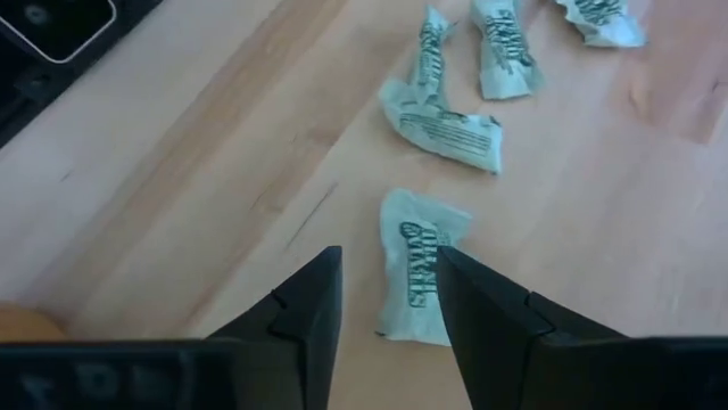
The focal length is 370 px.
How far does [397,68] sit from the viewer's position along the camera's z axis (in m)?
0.18

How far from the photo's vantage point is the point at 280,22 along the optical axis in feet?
0.64

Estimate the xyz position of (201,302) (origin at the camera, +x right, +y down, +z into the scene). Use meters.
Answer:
(-0.061, 0.037, 0.140)

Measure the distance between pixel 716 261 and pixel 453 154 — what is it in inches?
3.93

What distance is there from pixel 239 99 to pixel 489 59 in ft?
0.39

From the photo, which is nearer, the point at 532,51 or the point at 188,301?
the point at 188,301

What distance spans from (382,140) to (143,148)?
11.0cm

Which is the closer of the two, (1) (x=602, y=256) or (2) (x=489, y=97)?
(1) (x=602, y=256)

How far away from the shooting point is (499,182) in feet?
0.49

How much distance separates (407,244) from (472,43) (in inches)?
4.25

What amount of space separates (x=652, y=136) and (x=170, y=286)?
204 mm

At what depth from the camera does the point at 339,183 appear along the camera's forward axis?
0.15m

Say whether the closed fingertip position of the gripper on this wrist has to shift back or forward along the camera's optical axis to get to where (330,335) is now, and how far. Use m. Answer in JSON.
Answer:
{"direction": "back", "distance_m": 0.023}

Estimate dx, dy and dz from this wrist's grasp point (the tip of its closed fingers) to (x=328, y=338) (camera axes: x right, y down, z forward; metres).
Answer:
(-0.018, 0.012, -0.026)

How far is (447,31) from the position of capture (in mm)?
180

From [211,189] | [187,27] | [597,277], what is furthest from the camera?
[187,27]

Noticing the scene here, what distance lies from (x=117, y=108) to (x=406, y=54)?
0.14 meters

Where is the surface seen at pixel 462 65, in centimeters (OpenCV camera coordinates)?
(4.7, -6.5, 17.3)

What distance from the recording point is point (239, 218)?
6.00 inches

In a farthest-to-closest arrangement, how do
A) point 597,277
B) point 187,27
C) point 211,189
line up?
point 187,27 > point 211,189 > point 597,277

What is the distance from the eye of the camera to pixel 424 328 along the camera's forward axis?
12.6 cm

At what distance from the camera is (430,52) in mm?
161

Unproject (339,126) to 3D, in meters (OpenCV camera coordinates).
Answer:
(-0.010, -0.034, 0.166)

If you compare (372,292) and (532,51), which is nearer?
(372,292)

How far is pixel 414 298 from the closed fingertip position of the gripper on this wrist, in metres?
0.03

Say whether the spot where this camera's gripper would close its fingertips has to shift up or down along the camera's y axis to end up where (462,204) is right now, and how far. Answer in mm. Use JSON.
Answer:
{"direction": "up", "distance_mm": 18}

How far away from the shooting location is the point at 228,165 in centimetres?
16.2
